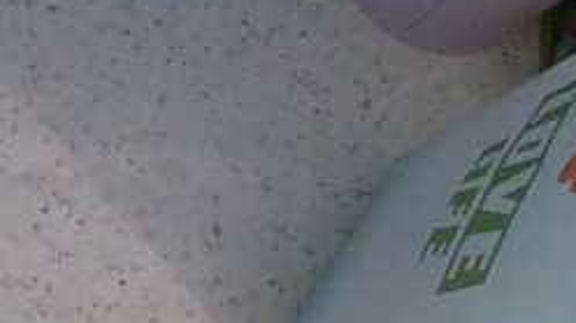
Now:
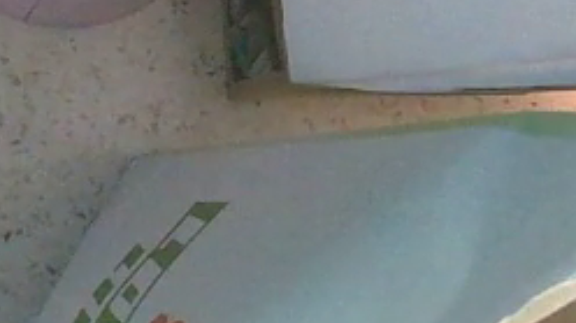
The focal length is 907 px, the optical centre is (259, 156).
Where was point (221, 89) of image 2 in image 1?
hidden
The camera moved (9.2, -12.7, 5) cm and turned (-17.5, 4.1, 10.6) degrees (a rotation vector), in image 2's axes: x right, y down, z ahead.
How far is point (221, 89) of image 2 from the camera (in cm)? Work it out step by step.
Same point in image 1: hidden, so can't triangulate
Depth by eye ≈ 33.4 cm
